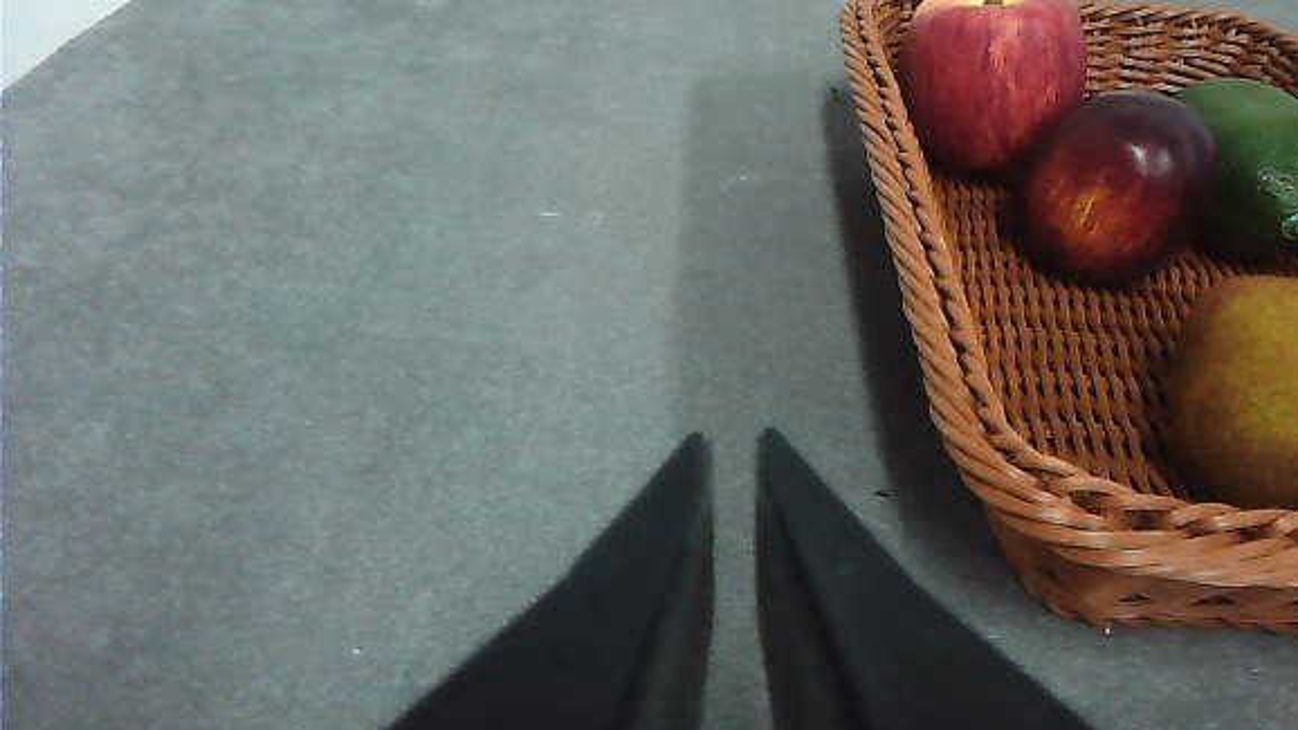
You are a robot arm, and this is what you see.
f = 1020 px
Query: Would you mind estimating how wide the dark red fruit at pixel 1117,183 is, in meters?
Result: Approx. 0.068 meters
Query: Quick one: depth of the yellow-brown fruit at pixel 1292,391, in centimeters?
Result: Approx. 24.6 centimeters
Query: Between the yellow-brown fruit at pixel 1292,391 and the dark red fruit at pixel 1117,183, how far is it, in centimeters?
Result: Approx. 9.1 centimeters
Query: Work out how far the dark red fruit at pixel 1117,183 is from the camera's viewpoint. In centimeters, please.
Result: Approx. 32.0 centimeters
